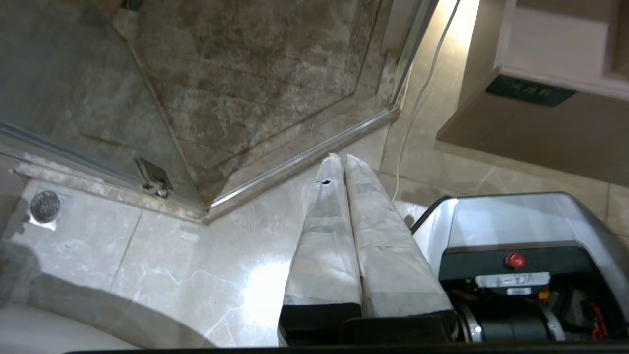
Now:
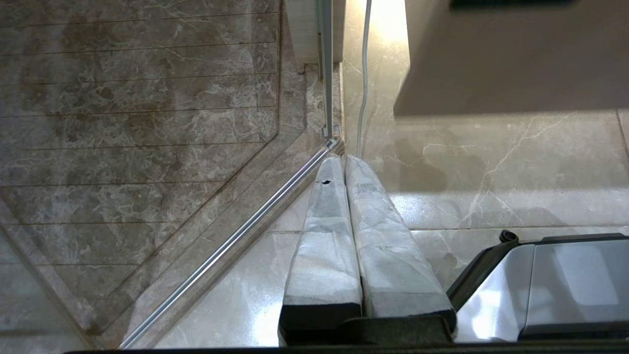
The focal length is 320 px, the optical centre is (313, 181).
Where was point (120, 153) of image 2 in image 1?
[238, 76]
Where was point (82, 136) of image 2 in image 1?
[215, 57]
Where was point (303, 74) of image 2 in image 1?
[384, 56]
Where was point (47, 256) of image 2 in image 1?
[174, 131]
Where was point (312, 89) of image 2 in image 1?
[388, 68]
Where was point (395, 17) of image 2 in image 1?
[464, 33]
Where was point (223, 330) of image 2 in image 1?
[282, 214]
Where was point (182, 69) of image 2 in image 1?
[296, 29]
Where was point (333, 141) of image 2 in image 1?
[394, 107]
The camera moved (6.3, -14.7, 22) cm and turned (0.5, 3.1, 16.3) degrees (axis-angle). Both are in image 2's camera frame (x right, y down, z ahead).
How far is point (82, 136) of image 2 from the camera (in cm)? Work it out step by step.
In image 1: (215, 57)
Lens distortion: small
Corrected for the turn = (215, 57) rotated by (-0.5, -3.1, -16.3) degrees = (165, 93)
Disparity in x = 165 - 82 = 83 px
Pixels from centre = 165 - 313 = -148 px
Depth = (focal length * move right - pixels from centre * move ahead) / disparity = (320 * 6.3 - (-148) * 22) / 83 = (2016 - (-3256)) / 83 = 5272 / 83 = 63.5 cm
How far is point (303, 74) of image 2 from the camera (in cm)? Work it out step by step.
In image 1: (384, 56)
Lens distortion: small
Corrected for the turn = (384, 56) rotated by (-0.5, -3.1, -16.3) degrees = (329, 48)
Disparity in x = 329 - 303 = 26 px
Pixels from centre = 329 - 313 = 16 px
Depth = (focal length * move right - pixels from centre * move ahead) / disparity = (320 * 6.3 - 16 * 22) / 26 = (2016 - 352) / 26 = 1664 / 26 = 64.0 cm
